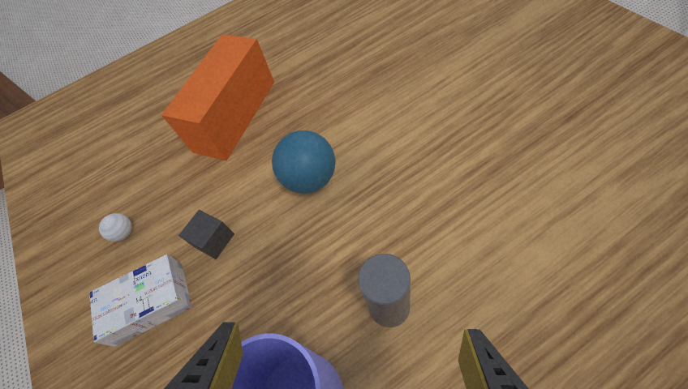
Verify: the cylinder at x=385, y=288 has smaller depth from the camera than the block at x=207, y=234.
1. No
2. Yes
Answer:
2
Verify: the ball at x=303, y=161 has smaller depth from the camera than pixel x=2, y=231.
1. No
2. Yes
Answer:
2
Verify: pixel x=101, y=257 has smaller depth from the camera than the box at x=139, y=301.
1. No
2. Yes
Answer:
1
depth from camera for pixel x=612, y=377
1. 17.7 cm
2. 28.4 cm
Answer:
2
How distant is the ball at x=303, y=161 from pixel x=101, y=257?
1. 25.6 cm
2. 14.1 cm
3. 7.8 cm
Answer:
1
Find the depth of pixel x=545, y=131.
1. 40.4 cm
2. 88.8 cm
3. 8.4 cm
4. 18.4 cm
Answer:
1
